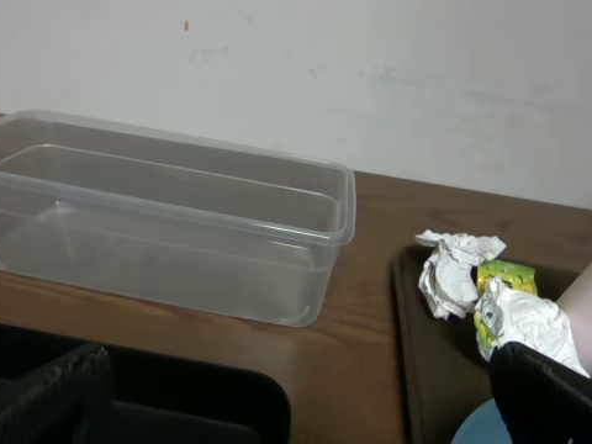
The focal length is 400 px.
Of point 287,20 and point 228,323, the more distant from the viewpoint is point 287,20.
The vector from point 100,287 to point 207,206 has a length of 5.0 in.
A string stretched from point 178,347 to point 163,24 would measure 17.5 in.
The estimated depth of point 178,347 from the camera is 11.3 in.
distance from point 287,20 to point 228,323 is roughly 15.8 in
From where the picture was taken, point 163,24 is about 21.2 in away.
